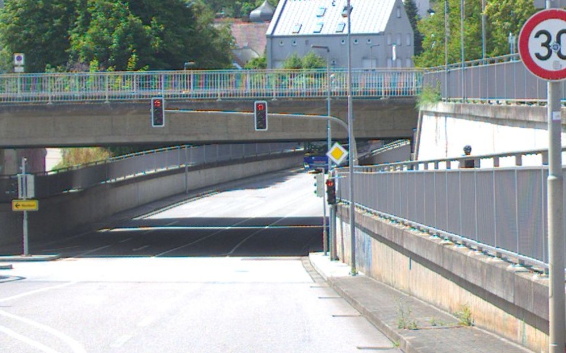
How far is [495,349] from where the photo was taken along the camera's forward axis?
79.1 feet

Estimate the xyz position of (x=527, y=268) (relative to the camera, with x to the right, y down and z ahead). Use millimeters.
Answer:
(2702, 1004, 25105)

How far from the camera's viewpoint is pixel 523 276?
2564cm

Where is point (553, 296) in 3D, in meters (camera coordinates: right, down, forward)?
(2.68, 1.19, 22.52)

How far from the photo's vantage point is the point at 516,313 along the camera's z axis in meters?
27.1

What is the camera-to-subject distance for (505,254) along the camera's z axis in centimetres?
2894

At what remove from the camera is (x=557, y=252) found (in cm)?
2363

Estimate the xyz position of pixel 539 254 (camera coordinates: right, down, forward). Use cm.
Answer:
(286, 87, 2538)

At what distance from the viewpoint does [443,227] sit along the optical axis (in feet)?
138

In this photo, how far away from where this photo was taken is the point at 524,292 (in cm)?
2544

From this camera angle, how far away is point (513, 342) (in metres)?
25.3

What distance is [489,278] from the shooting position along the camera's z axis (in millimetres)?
31224
